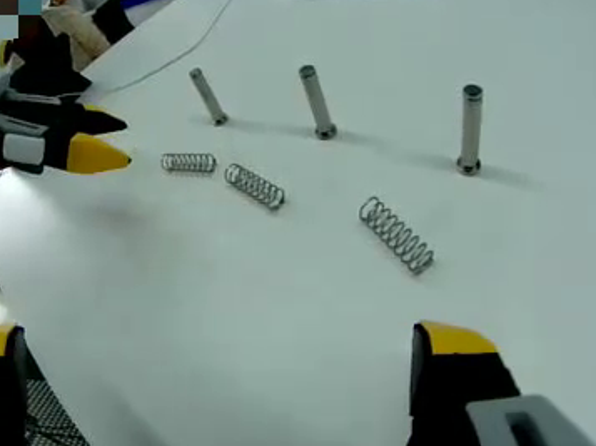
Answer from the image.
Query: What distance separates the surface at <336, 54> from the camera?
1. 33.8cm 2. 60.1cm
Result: 1
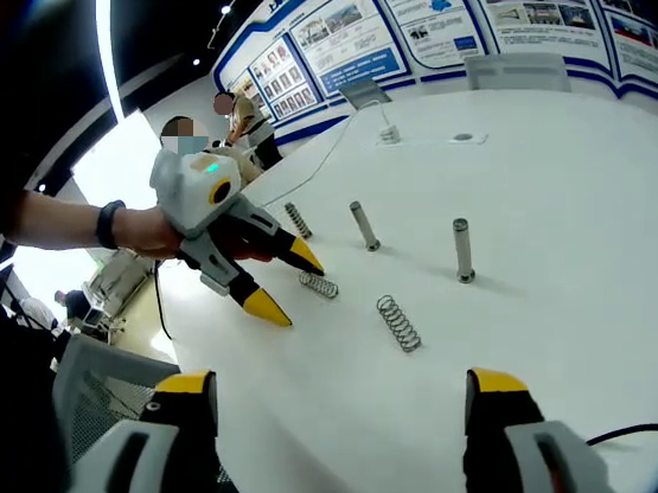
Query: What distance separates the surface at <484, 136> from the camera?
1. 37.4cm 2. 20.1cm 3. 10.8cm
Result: 1
